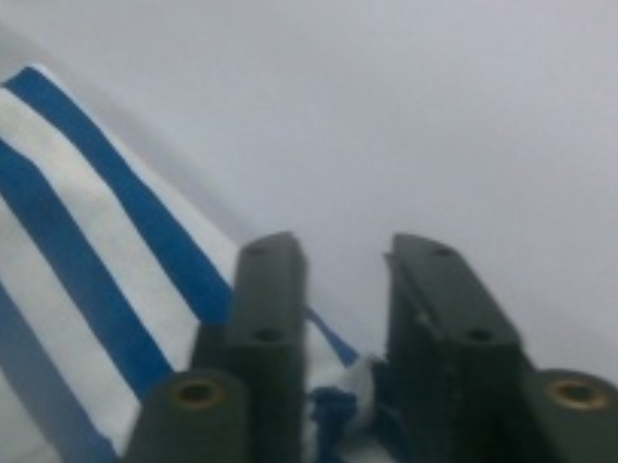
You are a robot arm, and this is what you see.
1. Say which is nearer to the lens: the point at (582, 202) or the point at (1, 275).
The point at (1, 275).
2. Say which is nearer to the lens: the point at (105, 153) or the point at (500, 35).
The point at (105, 153).
3. Say which is nearer to the lens: the point at (68, 199) or the point at (175, 397).
The point at (175, 397).
4. Estimate the camera's range to the point at (80, 348).
0.127 m.
5. What is the distance between the point at (175, 397) and the point at (1, 275), measured point to point?
0.083 m.
6. Quick check: how far is the point at (68, 199) from the point at (500, 35)?
0.140 m.
